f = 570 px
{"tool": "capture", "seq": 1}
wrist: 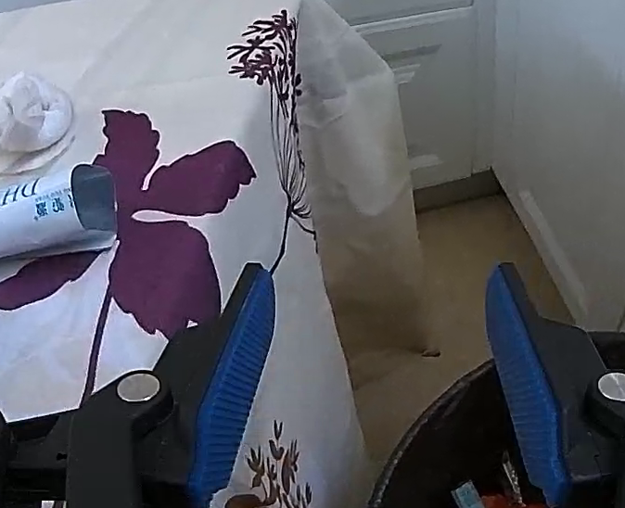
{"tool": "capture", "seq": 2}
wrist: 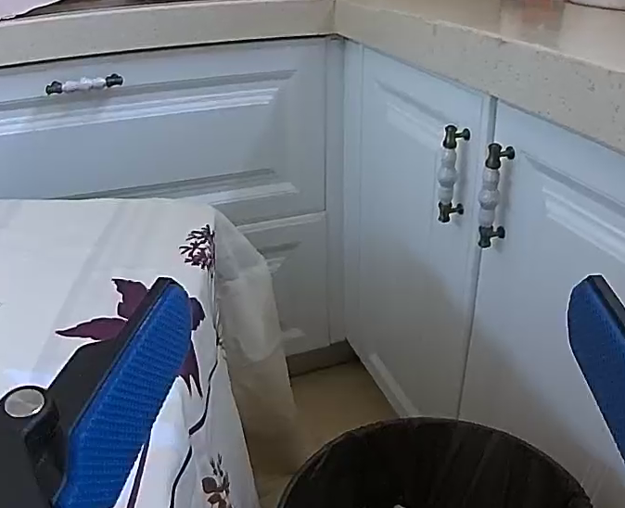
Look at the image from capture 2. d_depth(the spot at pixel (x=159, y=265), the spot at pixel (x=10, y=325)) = 8cm
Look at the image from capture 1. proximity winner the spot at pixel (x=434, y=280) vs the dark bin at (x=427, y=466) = the dark bin at (x=427, y=466)
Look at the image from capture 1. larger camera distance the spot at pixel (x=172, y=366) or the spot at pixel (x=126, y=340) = the spot at pixel (x=126, y=340)
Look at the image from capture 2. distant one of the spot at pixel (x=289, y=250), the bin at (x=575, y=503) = the spot at pixel (x=289, y=250)
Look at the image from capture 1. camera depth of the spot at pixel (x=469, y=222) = 94cm
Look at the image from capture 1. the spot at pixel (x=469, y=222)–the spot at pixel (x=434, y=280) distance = 14cm
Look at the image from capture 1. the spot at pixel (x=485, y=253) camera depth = 89cm
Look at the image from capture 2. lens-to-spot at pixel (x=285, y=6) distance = 81cm
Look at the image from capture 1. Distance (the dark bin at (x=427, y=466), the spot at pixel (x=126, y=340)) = 23cm
